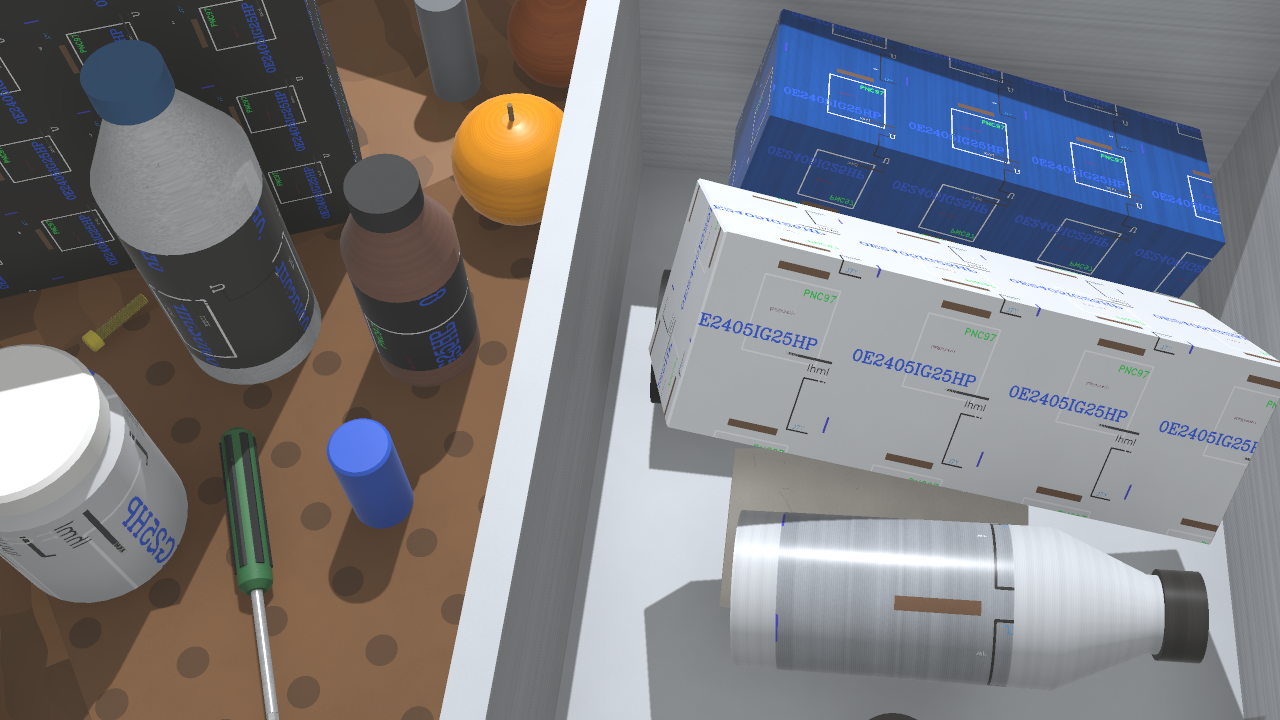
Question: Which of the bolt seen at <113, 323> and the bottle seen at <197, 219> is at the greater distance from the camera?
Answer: The bolt is the farther one.

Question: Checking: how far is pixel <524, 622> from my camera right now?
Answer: Approximately 41.0 centimetres.

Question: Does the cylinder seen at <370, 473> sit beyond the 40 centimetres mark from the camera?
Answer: yep

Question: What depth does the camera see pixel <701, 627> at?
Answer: It's 54.0 centimetres away.

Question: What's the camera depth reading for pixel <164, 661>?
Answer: 53.9 centimetres, roughly.

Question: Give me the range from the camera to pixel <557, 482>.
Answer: Around 45.5 centimetres.

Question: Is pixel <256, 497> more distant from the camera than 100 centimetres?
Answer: nope

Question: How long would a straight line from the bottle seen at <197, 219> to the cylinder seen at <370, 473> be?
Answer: 12.0 centimetres or so.

